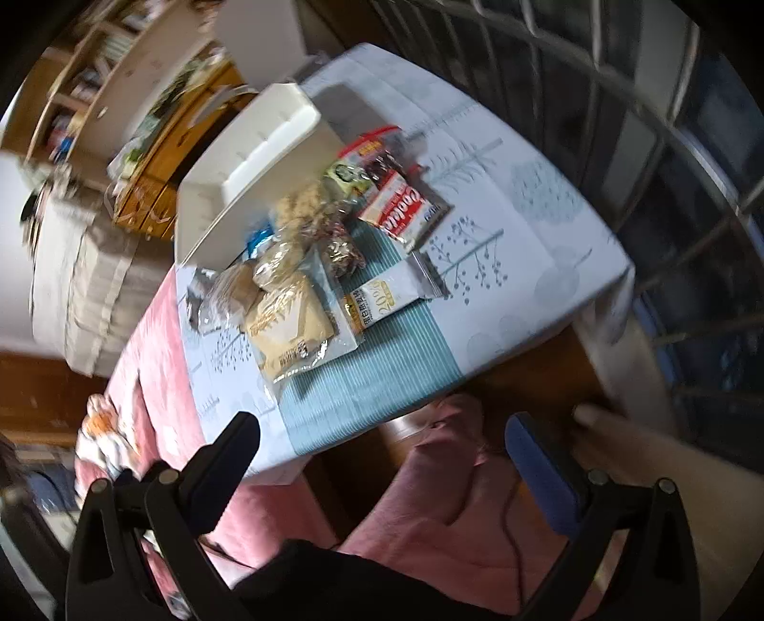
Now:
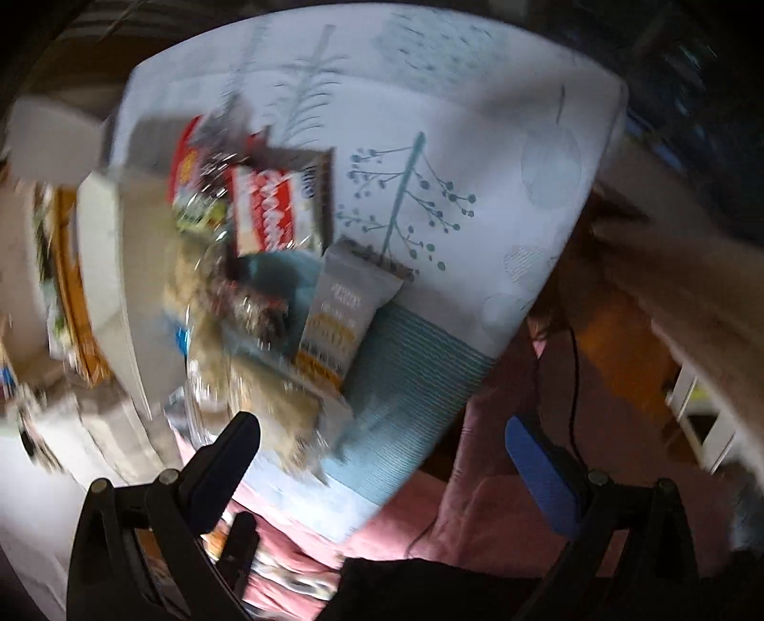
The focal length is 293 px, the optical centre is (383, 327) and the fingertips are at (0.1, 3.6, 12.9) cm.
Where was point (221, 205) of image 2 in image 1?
[368, 184]
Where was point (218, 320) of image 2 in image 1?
[313, 241]
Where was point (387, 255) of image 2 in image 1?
[442, 277]
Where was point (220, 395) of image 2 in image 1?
[275, 282]
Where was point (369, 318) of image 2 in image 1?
[409, 301]
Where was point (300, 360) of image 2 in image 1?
[345, 300]
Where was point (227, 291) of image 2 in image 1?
[335, 230]
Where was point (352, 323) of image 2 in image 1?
[398, 297]
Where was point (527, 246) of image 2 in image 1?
[519, 318]
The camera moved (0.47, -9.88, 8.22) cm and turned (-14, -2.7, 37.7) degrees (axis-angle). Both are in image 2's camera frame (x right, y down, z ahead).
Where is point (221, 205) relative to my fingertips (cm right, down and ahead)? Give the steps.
Match in image 1: (368, 184)
Lens distortion: too large to triangulate
Estimated depth ≈ 20.3 cm
Right of the camera ≈ -13.6 cm
Down from the camera ≈ -10.2 cm
From the fingertips = (right, down, depth) - fingertips = (-13.6, -10.2, 20.3) - (0.1, 3.6, 12.9) = (-13.7, -13.8, 7.4) cm
If I closed now, would that point be between the fingertips? no
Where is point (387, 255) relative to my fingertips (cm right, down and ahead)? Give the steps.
Match in image 1: (442, 277)
Lens distortion: small
Without the rotation = (442, 277) rotated by (14, 2.7, -37.7) degrees = (390, 169)
Parallax in y = 169 - 255 = -86 px
Pixels from centre = 169 - 327 = -158 px
Depth = (focal length × move down - pixels from centre × move ahead) / parallax = (293 × (-9.88) - (-158) × 8.22) / (-86) = (-2894.84 - (-1298.76)) / (-86) = -1596.08 / (-86) = 18.6 cm
Right of the camera = (x - centre x) × depth / focal length = (387 - 383) × 18.6 / 293 = 0.3 cm
Down from the camera = (y - centre y) × depth / focal length = (255 - 327) × 18.6 / 293 = -4.6 cm
From the fingertips = (right, down, depth) - fingertips = (0.3, -4.6, 18.6) - (0.1, 3.6, 12.9) = (0.2, -8.2, 5.7) cm
If I closed now, would that point be between the fingertips? no
